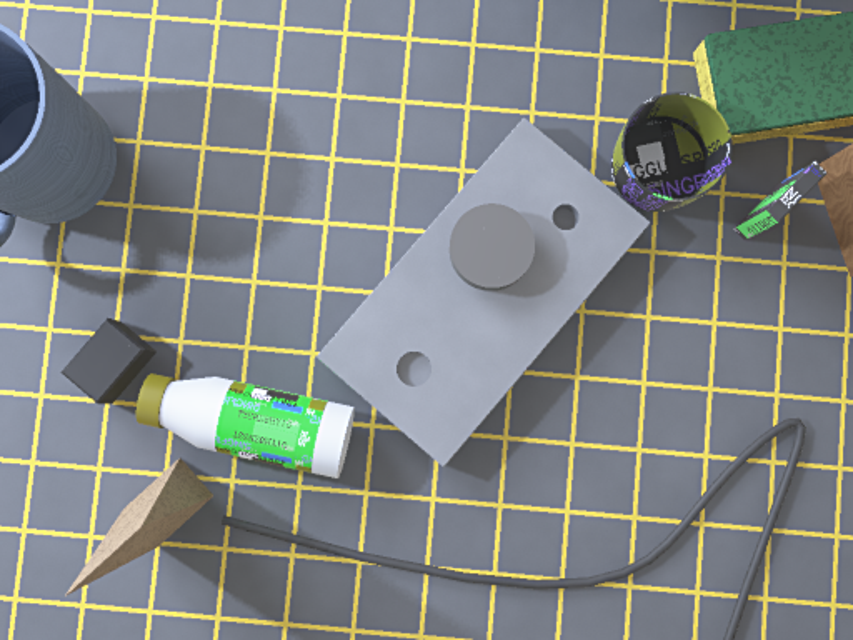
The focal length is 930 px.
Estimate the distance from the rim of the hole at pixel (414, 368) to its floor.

6 millimeters.

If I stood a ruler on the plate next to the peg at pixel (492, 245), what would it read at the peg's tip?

15 millimeters.

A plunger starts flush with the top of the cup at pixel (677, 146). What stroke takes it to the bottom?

41 millimeters.

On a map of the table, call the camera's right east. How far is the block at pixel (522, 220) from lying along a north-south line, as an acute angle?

42 degrees.

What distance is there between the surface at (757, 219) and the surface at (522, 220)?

135 millimeters.

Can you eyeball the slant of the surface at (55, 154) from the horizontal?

89 degrees.

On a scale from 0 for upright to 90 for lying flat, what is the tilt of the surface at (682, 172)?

90 degrees.

